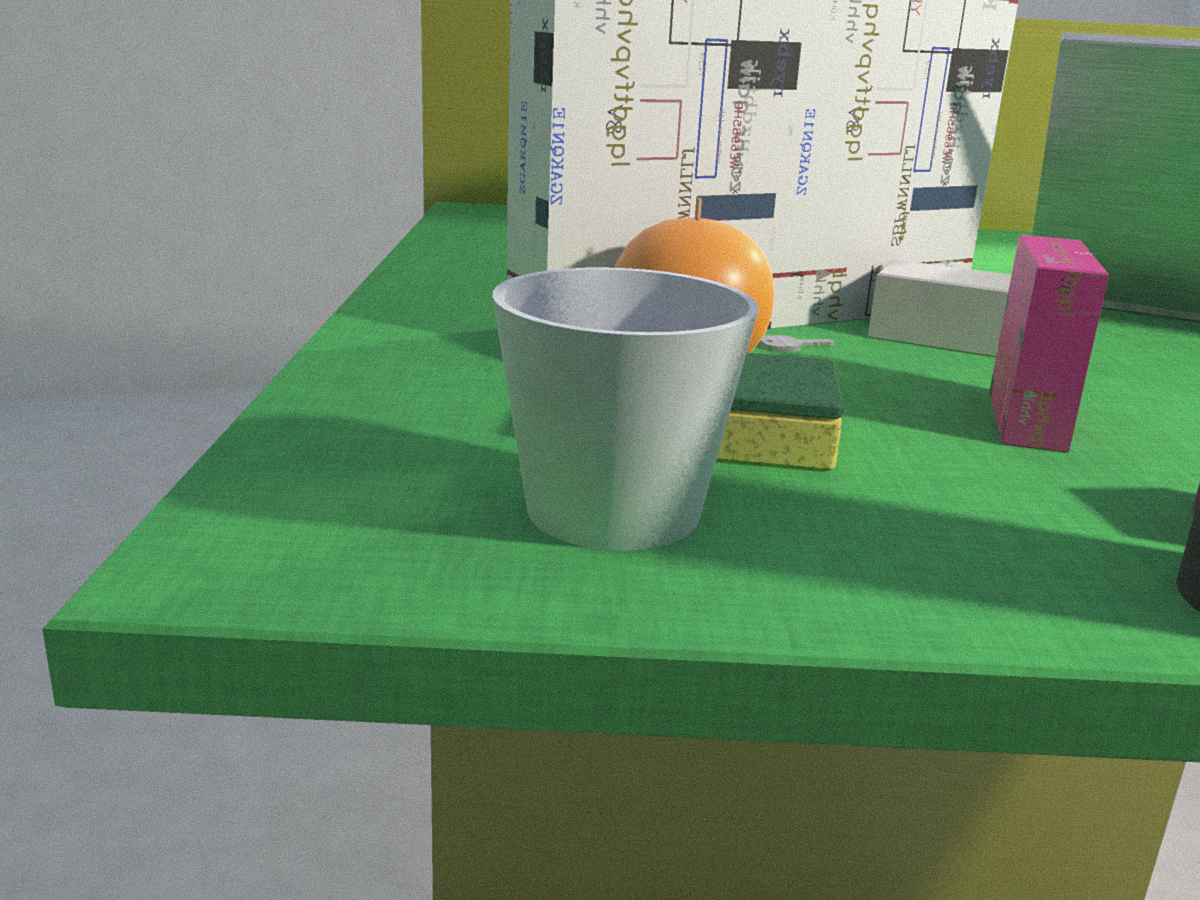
**Which is closer to where the photo was taken from, the point at (x=654, y=305) or the key at (x=790, y=343)?**
the point at (x=654, y=305)

**Could you work out the distance between the key at (x=790, y=343) and the cup at (x=620, y=397)?**
28.1 cm

**Compared with the point at (x=1067, y=210), is the cup at (x=620, y=397) closer to the camera?**
yes

